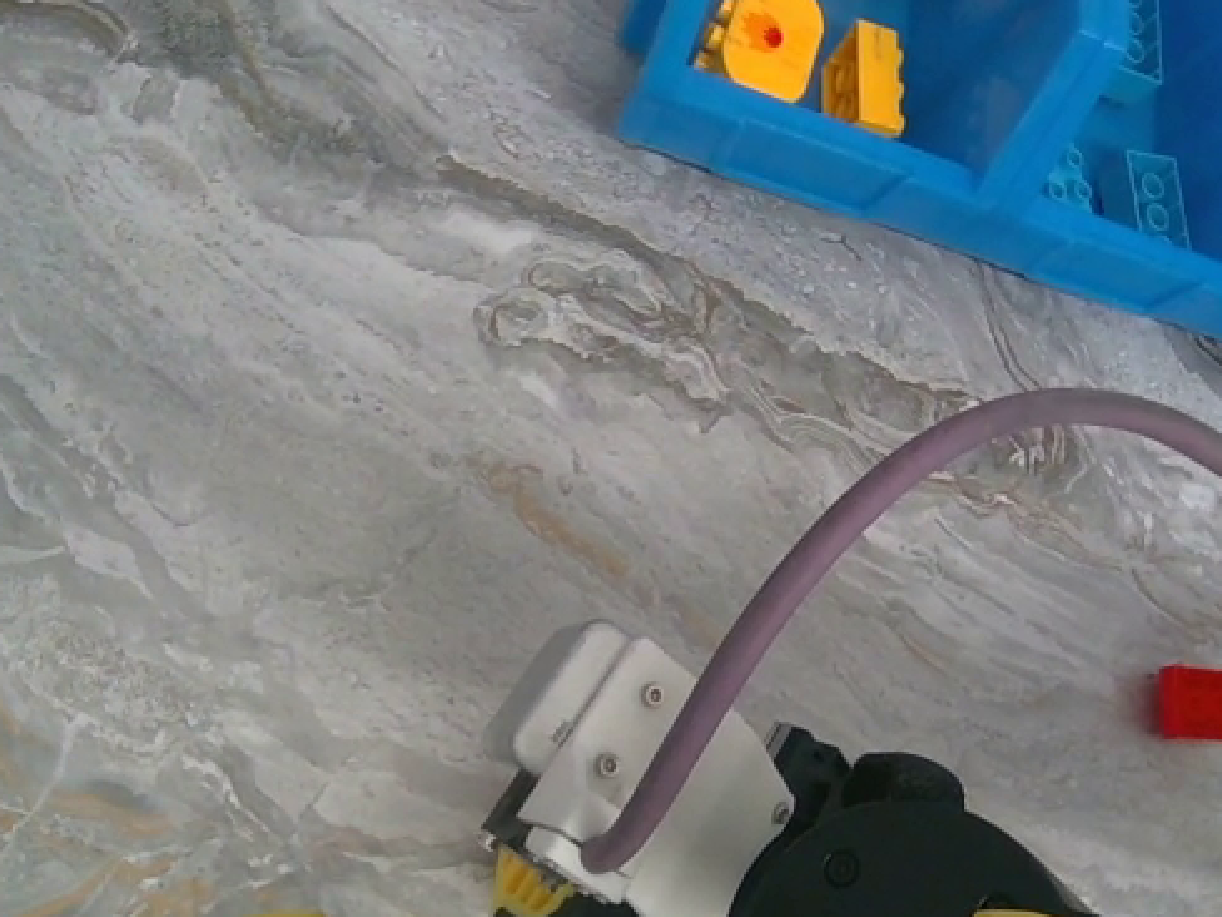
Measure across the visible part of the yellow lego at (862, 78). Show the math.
Actual size ≈ 3.3 cm
Endpoints: (825, 78), (900, 78)
Apparent size = 900 − 825 = 75 px
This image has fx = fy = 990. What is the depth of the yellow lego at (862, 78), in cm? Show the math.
Depth = focal length × actual size / apparent size = 990 × 3.3 / 75 = 43.6 cm
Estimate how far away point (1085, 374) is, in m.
0.468
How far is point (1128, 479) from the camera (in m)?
0.466
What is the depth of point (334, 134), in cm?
36.2
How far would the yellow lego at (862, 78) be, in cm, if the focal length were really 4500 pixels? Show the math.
Depth = focal length × actual size / apparent size = 4500 × 3.3 / 75 = 198.0 cm
